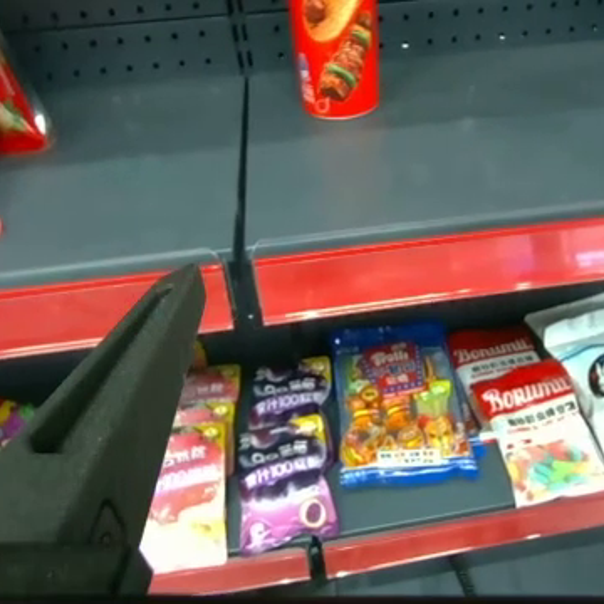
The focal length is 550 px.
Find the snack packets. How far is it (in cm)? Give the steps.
Pixel: (396, 411)
Opposite edges: (340, 408), (462, 401)
Size in pixels = sqrt((462 - 340)^2 + (408 - 401)^2) = 122 px
True size ≈ 15.4 cm
Depth = focal length * true size / size in pixels = 550 * 15.4 / 122 = 69.4 cm
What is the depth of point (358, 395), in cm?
69.8
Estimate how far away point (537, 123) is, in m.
0.431
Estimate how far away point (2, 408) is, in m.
0.735
